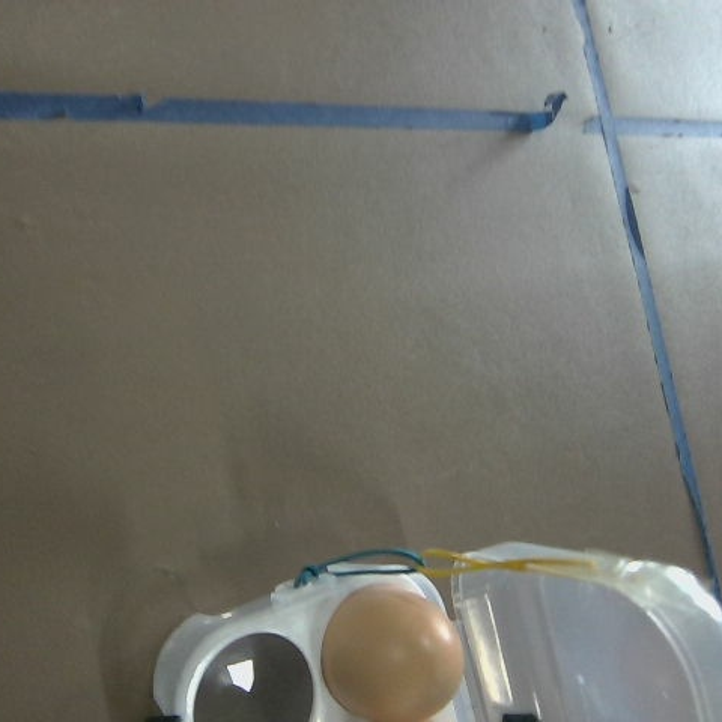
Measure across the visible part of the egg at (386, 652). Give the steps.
Real size: about 4.6 cm
Edge pixels: (322, 652), (462, 652)
Size in the image = 462 - 322 = 140 px
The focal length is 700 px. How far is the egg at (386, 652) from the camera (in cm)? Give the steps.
Distance from the camera = focal length * real size / size in the image = 700 * 4.6 / 140 = 23.0 cm
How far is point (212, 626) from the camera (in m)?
0.23
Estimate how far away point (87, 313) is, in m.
0.25
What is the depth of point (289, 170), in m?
0.29
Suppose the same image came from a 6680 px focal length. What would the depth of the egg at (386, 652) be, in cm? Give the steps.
Distance from the camera = focal length * real size / size in the image = 6680 * 4.6 / 140 = 219.5 cm
